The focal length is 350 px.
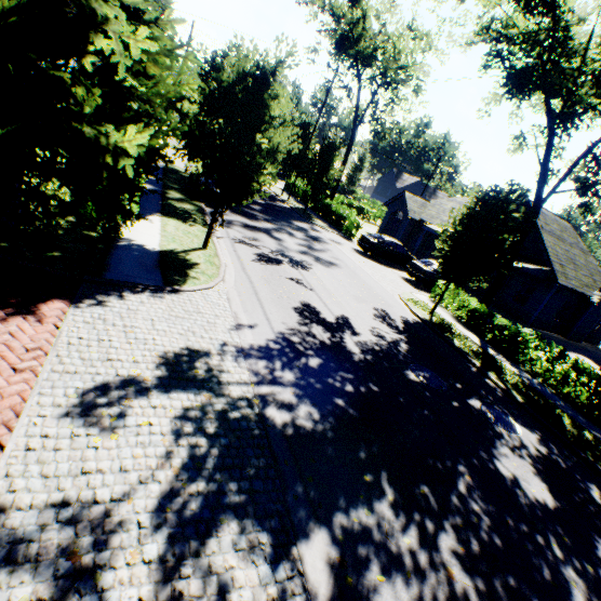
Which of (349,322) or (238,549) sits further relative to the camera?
(349,322)

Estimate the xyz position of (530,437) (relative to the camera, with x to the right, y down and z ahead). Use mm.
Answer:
(6175, 3672, 9240)

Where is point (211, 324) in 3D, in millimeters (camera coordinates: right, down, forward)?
(-2048, 556, 7969)

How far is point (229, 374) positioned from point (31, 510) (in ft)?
11.4

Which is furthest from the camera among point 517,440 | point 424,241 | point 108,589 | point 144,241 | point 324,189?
point 424,241

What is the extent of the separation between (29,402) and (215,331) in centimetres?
368

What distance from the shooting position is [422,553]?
4.78 metres

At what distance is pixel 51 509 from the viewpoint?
3588 millimetres

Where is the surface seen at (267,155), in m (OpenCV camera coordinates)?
(-1.04, -4.59, 10.91)

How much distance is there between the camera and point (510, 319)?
2399 centimetres

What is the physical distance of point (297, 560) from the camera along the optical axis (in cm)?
406

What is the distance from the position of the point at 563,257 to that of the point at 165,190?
87.6 ft

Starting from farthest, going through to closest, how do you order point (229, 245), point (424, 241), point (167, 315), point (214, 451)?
point (424, 241) → point (229, 245) → point (167, 315) → point (214, 451)

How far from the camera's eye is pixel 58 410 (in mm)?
4629

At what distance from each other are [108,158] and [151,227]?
580cm

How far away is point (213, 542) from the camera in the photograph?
12.6ft

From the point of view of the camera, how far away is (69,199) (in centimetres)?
1090

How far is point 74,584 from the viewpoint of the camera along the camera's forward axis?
313 cm

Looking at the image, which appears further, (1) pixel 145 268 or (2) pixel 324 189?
(2) pixel 324 189

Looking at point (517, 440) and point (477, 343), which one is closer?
point (517, 440)

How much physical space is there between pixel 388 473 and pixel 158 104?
9122mm

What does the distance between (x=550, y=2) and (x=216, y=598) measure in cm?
1964

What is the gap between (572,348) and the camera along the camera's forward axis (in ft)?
76.0
